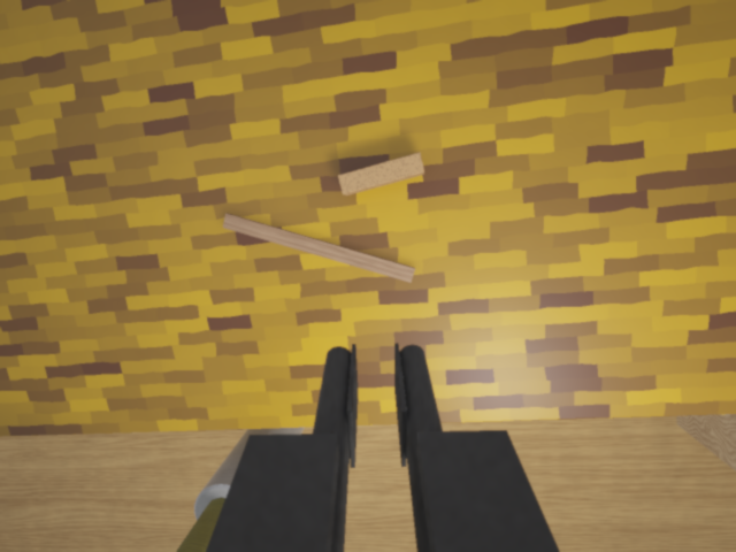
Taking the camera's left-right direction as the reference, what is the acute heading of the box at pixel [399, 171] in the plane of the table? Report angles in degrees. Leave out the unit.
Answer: 15
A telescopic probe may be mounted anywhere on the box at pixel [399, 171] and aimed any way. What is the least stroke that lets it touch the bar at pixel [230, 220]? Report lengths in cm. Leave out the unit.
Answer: 5.9
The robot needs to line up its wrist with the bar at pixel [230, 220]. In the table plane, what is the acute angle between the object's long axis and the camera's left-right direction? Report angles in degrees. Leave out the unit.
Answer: 16
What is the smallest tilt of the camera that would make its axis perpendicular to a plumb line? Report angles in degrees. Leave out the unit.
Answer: 79
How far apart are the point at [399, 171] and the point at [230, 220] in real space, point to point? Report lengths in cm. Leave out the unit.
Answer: 20.9
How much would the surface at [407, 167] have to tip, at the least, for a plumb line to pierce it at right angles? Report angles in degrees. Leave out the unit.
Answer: 0
